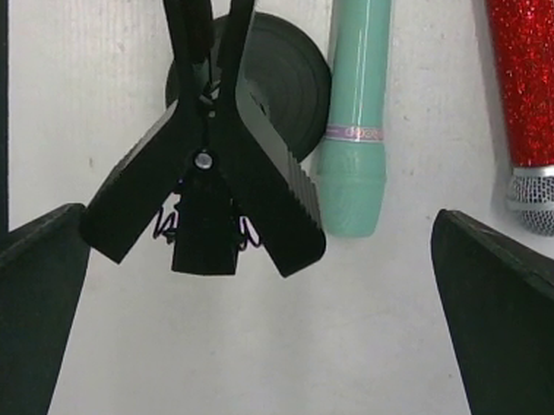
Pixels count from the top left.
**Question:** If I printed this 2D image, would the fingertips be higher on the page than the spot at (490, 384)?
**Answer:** yes

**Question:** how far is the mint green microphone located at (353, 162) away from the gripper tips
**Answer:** about 213 mm

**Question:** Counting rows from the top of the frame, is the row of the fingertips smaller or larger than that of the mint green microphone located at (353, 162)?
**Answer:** larger

